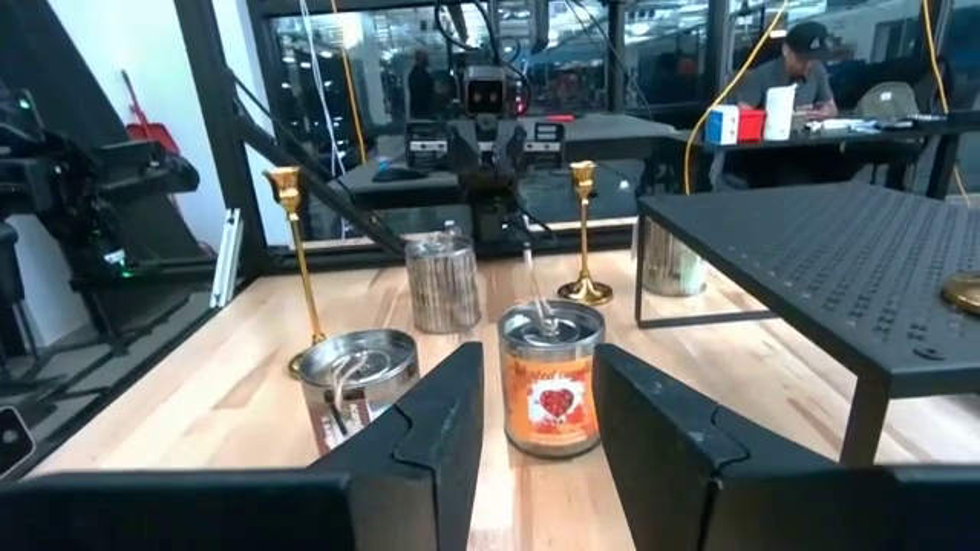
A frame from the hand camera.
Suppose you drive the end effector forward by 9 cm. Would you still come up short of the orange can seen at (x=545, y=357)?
yes
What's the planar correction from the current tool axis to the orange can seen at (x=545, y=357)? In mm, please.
It's 20 mm to the right and 105 mm down.
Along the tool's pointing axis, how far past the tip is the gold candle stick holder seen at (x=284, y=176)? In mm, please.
336 mm in the pointing direction.
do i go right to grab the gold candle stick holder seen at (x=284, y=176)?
no
